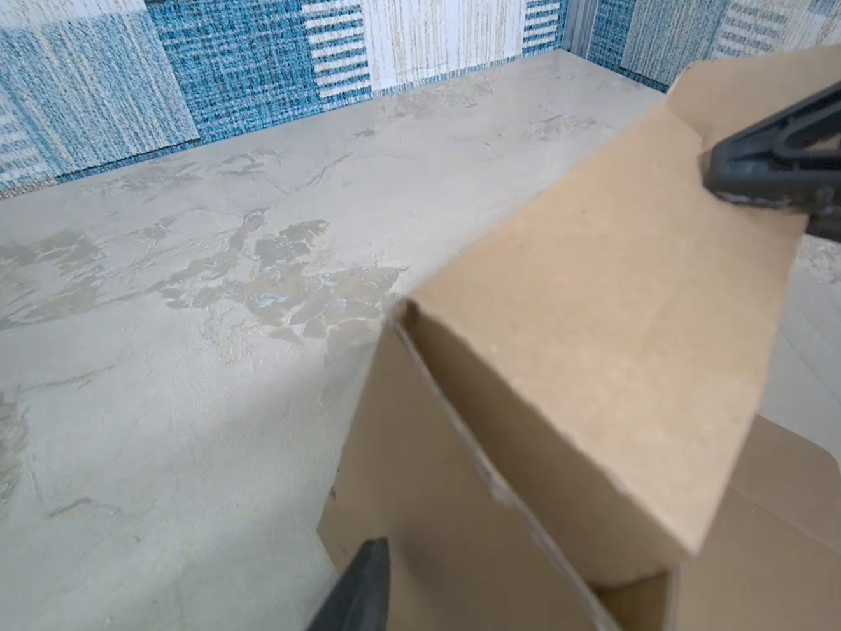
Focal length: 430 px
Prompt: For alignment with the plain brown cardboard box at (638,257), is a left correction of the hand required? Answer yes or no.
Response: no

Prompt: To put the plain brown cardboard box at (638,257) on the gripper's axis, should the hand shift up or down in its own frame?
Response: up

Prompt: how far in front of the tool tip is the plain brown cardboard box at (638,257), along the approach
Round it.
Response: 2 centimetres

